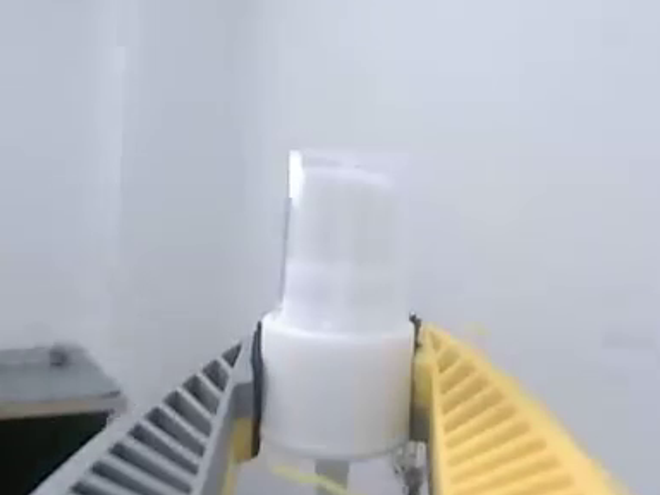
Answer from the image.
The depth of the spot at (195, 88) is 130 cm.
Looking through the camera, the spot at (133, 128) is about 140 cm away.
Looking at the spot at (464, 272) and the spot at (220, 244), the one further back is the spot at (220, 244).
